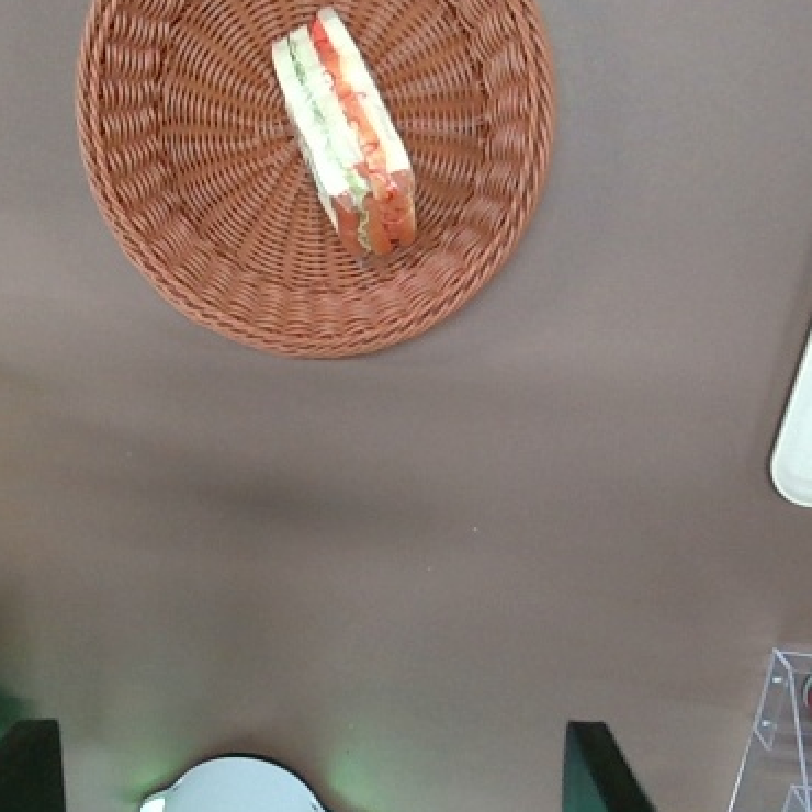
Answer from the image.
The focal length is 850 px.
How far is the sandwich beyond where the jaws currently end, along the gripper axis? Answer in a sentence.
The forward distance from the fingertips along the tool axis to the sandwich is 34.6cm.
How far vertically does the sandwich sit from the gripper's forward line, in the gripper's own frame? Answer in a sentence.
In tool coordinates, the vertical delta from the gripper's pointing axis to the sandwich is 18.4cm up.
